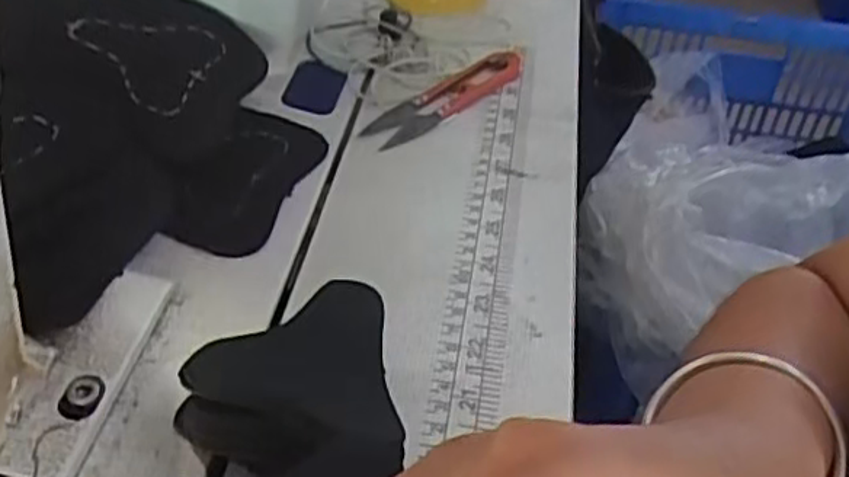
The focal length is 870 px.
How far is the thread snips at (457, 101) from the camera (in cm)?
48.5
